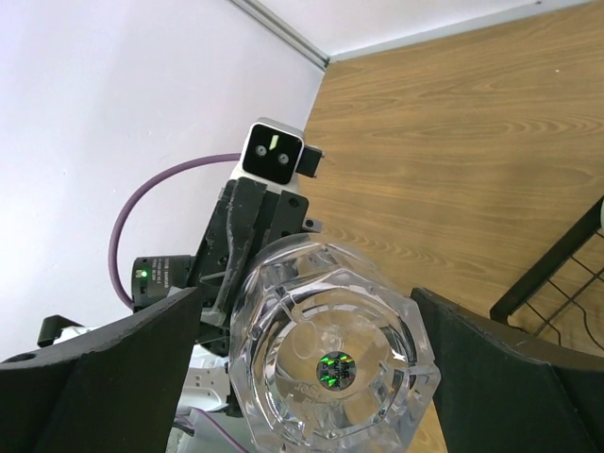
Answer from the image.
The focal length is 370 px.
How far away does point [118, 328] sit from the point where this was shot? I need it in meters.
0.094 meters.

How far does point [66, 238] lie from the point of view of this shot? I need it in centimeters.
74.1 centimeters.

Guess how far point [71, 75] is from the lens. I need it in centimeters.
68.6 centimeters.

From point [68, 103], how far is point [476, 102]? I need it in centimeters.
73.4 centimeters.

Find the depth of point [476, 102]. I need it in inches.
22.8 inches.

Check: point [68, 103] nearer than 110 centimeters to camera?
Yes.

